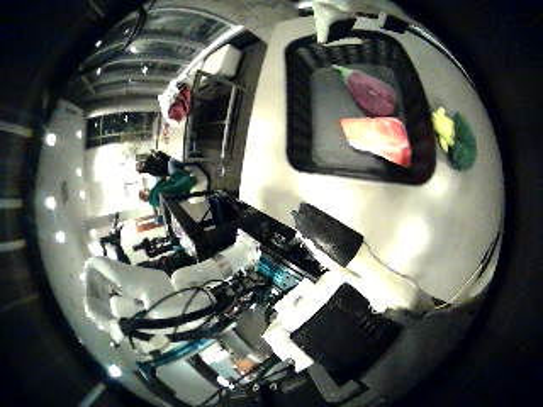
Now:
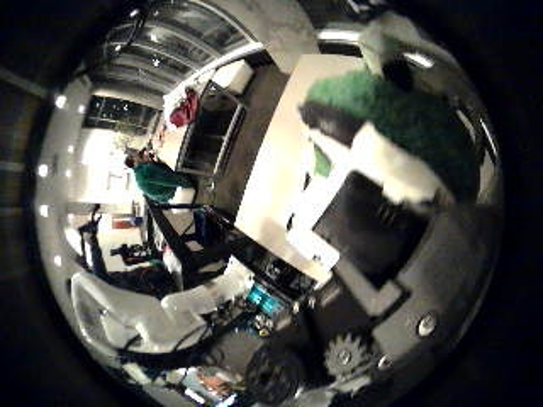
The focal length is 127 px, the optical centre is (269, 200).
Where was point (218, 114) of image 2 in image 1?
[216, 101]
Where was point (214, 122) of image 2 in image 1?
[215, 110]
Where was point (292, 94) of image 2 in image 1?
[272, 62]
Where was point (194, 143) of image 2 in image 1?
[197, 133]
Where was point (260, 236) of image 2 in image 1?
[262, 205]
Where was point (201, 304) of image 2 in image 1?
[207, 275]
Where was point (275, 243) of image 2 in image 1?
[276, 209]
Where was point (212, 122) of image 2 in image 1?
[213, 110]
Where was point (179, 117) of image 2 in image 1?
[176, 112]
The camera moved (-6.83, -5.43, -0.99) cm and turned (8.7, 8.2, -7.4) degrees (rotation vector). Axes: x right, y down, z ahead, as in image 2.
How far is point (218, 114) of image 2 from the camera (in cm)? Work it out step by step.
Same point in image 1: (216, 101)
Lens distortion: too large to triangulate
Depth by eye ≈ 168.6 cm
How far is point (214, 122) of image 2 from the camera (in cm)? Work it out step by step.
Same point in image 1: (215, 110)
Lens distortion: too large to triangulate
Depth by eye ≈ 170.6 cm
